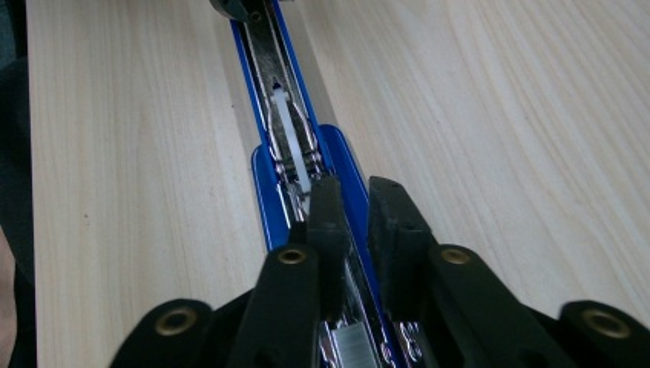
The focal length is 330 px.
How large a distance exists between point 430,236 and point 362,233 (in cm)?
7.0

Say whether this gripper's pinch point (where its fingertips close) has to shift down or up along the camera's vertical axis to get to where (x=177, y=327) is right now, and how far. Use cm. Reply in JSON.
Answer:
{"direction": "down", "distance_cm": 1.7}

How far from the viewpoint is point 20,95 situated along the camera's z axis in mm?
209

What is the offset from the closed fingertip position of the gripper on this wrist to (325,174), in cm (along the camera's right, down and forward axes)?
(-0.8, -1.1, 3.2)

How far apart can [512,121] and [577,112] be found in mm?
33

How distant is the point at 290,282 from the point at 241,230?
10.9cm

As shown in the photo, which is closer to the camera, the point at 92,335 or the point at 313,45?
the point at 92,335

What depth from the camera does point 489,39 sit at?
0.18 meters

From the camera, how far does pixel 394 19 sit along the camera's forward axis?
0.635 ft

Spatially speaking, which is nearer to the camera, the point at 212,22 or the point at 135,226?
the point at 135,226

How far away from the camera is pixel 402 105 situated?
178mm

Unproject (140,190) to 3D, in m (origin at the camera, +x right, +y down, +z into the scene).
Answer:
(-0.098, 0.004, 0.177)

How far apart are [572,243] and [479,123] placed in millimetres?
70

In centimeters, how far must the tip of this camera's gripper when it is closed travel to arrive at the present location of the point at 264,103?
6.7

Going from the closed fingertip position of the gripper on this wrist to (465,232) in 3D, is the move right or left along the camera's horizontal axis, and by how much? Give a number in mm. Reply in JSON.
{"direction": "right", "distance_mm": 58}

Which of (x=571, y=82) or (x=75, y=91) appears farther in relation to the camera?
(x=75, y=91)

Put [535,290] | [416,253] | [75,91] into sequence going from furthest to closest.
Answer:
[75,91], [535,290], [416,253]

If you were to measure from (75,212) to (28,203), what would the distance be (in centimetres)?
4.0

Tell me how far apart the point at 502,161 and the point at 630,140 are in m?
0.06

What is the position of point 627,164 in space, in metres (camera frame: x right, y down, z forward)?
(0.146, -0.009, 0.159)

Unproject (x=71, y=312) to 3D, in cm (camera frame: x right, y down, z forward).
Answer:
(-12.5, 6.3, 16.3)

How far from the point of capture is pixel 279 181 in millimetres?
148

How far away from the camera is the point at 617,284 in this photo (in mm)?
146

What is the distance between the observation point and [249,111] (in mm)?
184

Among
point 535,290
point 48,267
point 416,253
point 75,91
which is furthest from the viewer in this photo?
point 75,91

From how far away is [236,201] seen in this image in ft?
0.56

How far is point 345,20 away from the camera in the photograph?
0.644ft
